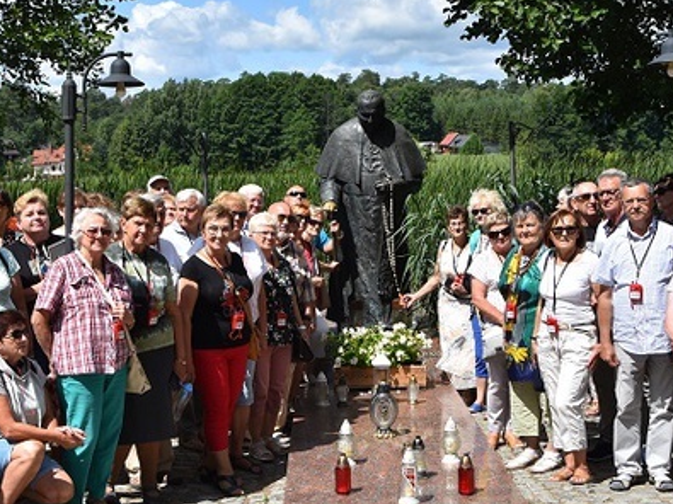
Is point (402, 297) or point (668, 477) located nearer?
point (668, 477)

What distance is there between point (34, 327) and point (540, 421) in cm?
356

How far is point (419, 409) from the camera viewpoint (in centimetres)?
936

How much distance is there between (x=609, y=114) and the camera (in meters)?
15.3

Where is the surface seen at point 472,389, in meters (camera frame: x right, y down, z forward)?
(1.09, 1.10, 10.06)

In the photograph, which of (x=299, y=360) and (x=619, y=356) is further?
(x=299, y=360)

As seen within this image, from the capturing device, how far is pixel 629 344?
24.3ft

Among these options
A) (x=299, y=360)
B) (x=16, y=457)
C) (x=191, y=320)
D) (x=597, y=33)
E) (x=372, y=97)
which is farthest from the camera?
(x=597, y=33)

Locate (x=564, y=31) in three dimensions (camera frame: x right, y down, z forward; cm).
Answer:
(239, -231, 1335)

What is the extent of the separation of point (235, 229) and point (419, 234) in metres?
7.86

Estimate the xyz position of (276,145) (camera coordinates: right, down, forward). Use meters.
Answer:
(-2.69, -4.77, 56.14)

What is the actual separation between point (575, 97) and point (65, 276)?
380 inches

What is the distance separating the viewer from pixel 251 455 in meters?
8.31

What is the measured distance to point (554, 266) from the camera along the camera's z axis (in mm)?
7666

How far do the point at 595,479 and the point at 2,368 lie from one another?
3714 millimetres

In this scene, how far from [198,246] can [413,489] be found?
2.44 m

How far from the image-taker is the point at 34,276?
755 cm

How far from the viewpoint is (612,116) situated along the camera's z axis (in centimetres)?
1500

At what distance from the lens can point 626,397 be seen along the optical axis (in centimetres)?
752

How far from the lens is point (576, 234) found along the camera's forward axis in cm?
757

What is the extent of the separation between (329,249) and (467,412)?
2318mm

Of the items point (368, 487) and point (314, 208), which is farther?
point (314, 208)

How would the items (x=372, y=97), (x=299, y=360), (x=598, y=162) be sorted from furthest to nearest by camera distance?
(x=598, y=162) > (x=372, y=97) > (x=299, y=360)
